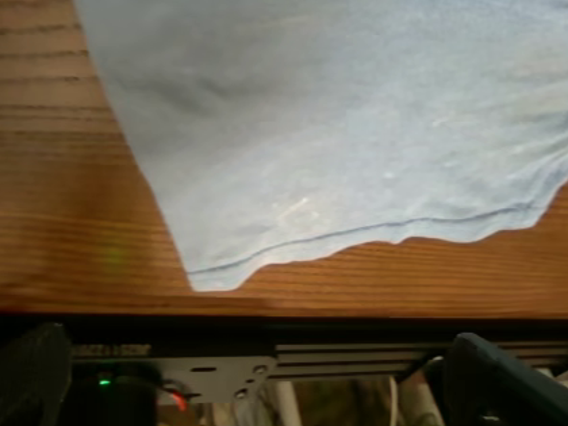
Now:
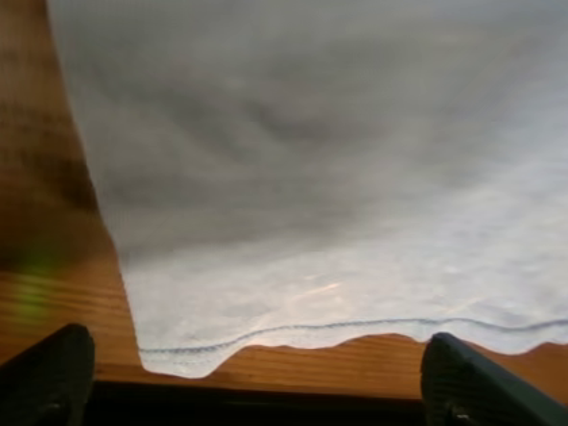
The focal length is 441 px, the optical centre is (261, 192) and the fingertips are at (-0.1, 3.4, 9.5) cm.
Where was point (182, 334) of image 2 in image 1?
[212, 255]
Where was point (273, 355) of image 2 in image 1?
[291, 275]
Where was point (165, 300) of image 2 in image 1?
[194, 230]
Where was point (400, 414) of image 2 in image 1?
[419, 329]
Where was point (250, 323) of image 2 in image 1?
[257, 241]
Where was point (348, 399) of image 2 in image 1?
[372, 320]
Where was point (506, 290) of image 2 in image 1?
[440, 187]
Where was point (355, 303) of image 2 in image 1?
[329, 216]
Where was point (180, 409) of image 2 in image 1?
[231, 332]
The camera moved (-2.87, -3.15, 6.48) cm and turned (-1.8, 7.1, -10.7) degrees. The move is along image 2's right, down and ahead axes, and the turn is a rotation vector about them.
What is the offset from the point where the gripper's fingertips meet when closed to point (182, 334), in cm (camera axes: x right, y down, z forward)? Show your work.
In image 1: (212, 255)
Lens distortion: small
With the camera's turn undone = (212, 255) rotated by (1.8, -7.1, 10.7) degrees = (146, 227)
Shift in y = 227 − 334 = -107 px
Pixels from centre = 227 − 192 = 35 px
Depth = (focal length × move down − pixels from centre × move ahead) / shift = (441 × (-3.15) − 35 × 6.48) / (-107) = (-1389.15 − 226.8) / (-107) = -1615.95 / (-107) = 15.1 cm
Right of the camera = (x − centre x) × depth / focal length = (182 − 261) × 15.1 / 441 = -2.7 cm
Down from the camera = (y − centre y) × depth / focal length = (334 − 192) × 15.1 / 441 = 4.9 cm
From the fingertips = (right, down, depth) − fingertips = (-2.7, 4.9, 15.1) − (-0.1, 3.4, 9.5) = (-2.6, 1.5, 5.6) cm
Between the fingers? no
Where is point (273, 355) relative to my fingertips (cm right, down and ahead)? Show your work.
In image 1: (291, 275)
Lens distortion: small
With the camera's turn undone = (291, 275) rotated by (1.8, -7.1, 10.7) degrees = (222, 260)
Shift in y = 260 − 355 = -95 px
Pixels from centre = 260 − 192 = 68 px
Depth = (focal length × move down − pixels from centre × move ahead) / shift = (441 × (-3.15) − 68 × 6.48) / (-95) = (-1389.15 − 440.64) / (-95) = -1829.79 / (-95) = 19.3 cm
Right of the camera = (x − centre x) × depth / focal length = (273 − 261) × 19.3 / 441 = 0.5 cm
Down from the camera = (y − centre y) × depth / focal length = (355 − 192) × 19.3 / 441 = 7.1 cm
From the fingertips = (right, down, depth) − fingertips = (0.5, 7.1, 19.3) − (-0.1, 3.4, 9.5) = (0.6, 3.7, 9.8) cm
Between the fingers? no
